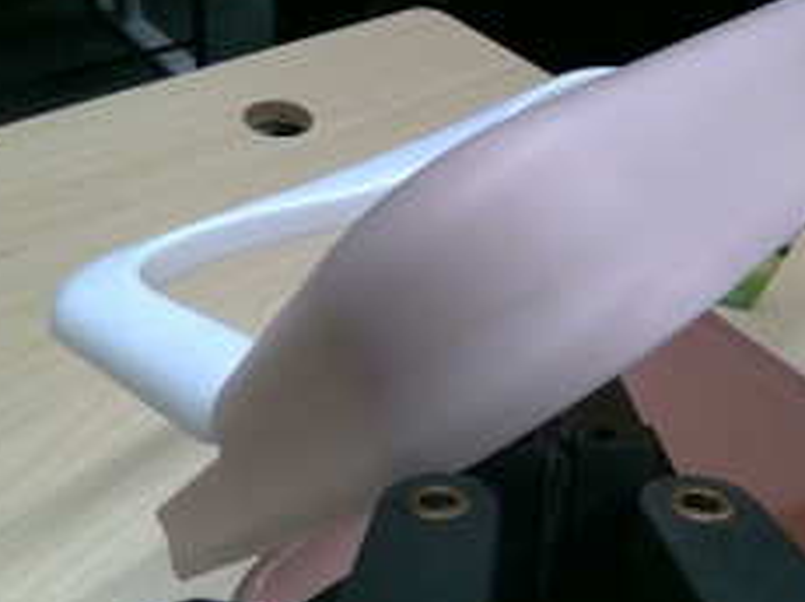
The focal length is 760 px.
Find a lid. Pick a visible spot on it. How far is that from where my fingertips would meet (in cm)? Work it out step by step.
Where the fingertips would meet: at (530, 390), depth: about 11.2 cm
Lid: at (631, 225), depth: about 7.8 cm
Forward = object depth - fingertip depth = 7.8 - 11.2 = -3.4 cm
Right of the fingertips: about 0.7 cm
Down from the fingertips: about -1.9 cm
Straight-line distance = sqrt(forward^2 + right^2 + down^2) = sqrt((-3.4)^2 + 0.7^2 + (-1.9)^2) = 4.0 cm
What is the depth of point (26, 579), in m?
0.303
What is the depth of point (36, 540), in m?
0.314
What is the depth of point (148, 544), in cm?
32.2
